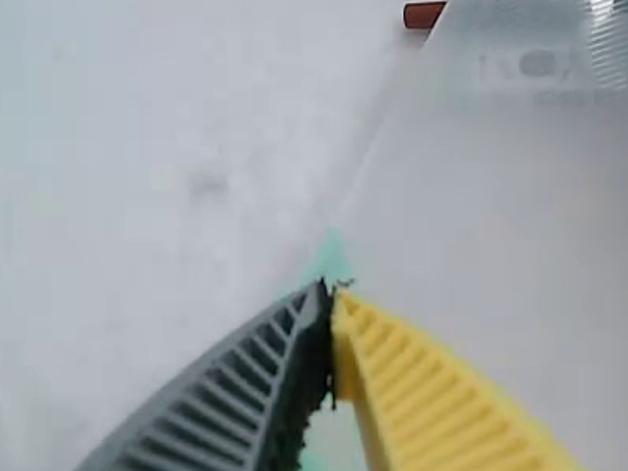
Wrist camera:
Prompt: If I'm looking through this camera, how far away is the spot at pixel 407,109? In mm, please. Answer in a sentence.
Response: Relative to the camera, the spot at pixel 407,109 sits at a depth of 237 mm.

Prompt: What's the camera's distance to the spot at pixel 410,127? In mm, please. Answer in a sentence.
Response: Looking through the camera, the spot at pixel 410,127 is about 233 mm away.

Prompt: What's the range from the camera to the spot at pixel 256,41? In mm, please. Answer in a sentence.
Response: The distance between the lens and the spot at pixel 256,41 is 280 mm.

Prompt: What's the camera depth reading for the spot at pixel 10,430? In mm, please. Tell me briefly.
Response: The depth at the spot at pixel 10,430 is 230 mm.

Prompt: 500 mm — is the spot at pixel 286,36 closer than that to the camera? Answer yes or no.
Response: Yes.

Prompt: Has the spot at pixel 245,143 got more than 300 mm of space between it and the camera? Answer yes or no.
Response: No.

